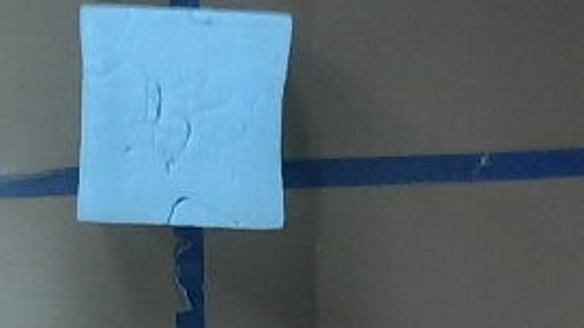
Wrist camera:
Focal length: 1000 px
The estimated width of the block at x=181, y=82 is 5.4 cm.
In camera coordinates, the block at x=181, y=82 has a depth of 27.4 cm.
